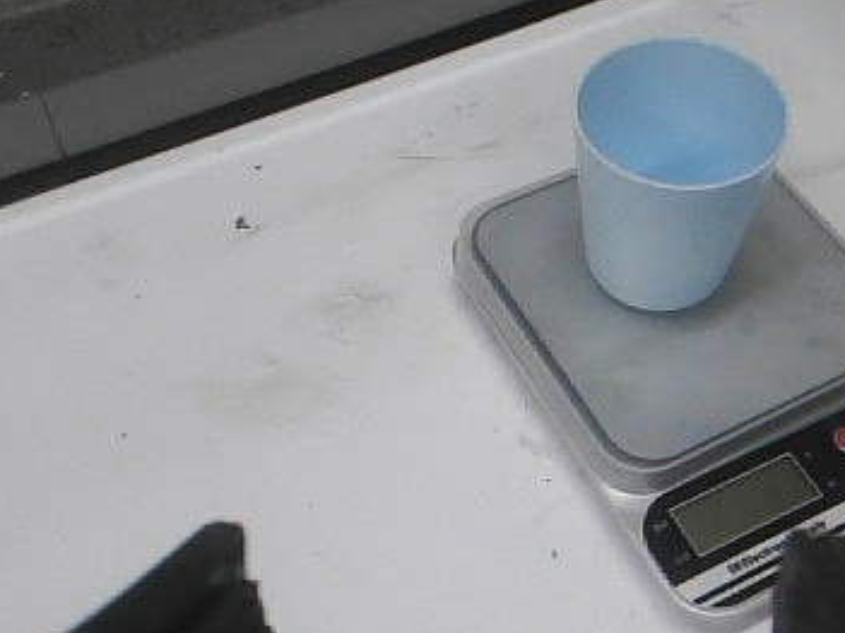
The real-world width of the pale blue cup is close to 0.065 m.
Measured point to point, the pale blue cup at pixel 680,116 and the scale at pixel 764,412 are 0.114 m apart.
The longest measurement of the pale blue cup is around 0.098 m.
